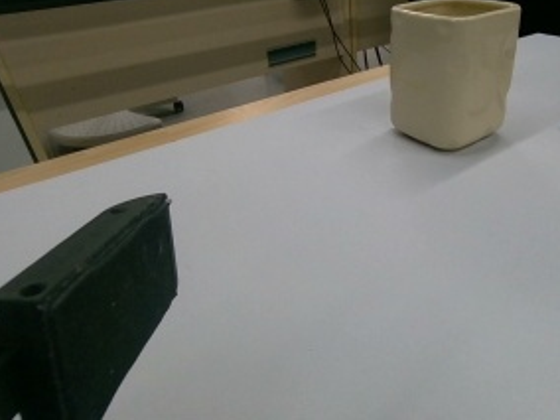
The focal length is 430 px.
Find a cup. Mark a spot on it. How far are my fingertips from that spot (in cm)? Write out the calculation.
Where the fingertips would meet: pixel (368, 211), depth ≈ 11.4 cm
Cup: pixel (454, 70), depth ≈ 31.5 cm
Ahead = object depth - fingertip depth = 31.5 - 11.4 = 20.1 cm
Right of the fingertips ≈ 8.1 cm
Down from the fingertips ≈ -9.1 cm
Distance = √(ahead² + right² + down²) = √(20.1² + 8.1² + (-9.1)²) = 23.5 cm
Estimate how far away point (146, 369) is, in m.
0.19
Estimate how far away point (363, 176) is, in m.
0.33
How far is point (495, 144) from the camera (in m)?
0.36
